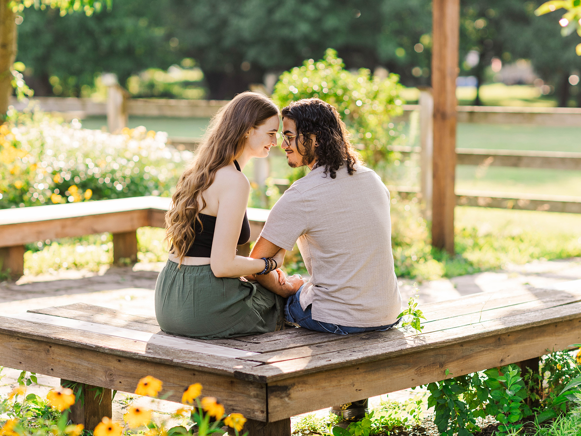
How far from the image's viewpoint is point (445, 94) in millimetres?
12311

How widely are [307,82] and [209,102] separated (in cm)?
597

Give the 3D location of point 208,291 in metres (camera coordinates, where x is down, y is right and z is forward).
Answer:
(0.29, -0.32, 5.32)

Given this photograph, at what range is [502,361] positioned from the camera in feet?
18.9

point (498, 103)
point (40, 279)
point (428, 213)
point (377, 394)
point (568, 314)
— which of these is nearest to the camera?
point (377, 394)

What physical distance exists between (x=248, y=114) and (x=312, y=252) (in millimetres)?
605

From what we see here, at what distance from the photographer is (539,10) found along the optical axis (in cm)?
420

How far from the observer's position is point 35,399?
569cm

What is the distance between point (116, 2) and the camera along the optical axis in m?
58.3

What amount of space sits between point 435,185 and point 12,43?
5577 mm

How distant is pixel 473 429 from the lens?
584 centimetres

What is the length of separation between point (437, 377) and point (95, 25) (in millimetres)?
56008

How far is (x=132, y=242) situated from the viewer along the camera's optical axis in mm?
12627

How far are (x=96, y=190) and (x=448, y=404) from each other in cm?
991

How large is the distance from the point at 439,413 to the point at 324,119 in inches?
51.8

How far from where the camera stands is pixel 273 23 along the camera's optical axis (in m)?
56.7

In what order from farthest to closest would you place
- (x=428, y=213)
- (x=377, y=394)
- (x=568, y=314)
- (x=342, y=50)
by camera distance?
(x=342, y=50)
(x=428, y=213)
(x=568, y=314)
(x=377, y=394)

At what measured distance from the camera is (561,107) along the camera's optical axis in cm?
6649

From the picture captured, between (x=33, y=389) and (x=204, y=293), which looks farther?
(x=33, y=389)

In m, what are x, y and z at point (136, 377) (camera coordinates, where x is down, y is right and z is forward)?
(0.60, -0.58, 5.07)

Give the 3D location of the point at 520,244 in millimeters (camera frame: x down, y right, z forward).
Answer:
(268, 2346, 13802)

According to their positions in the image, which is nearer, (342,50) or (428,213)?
(428,213)
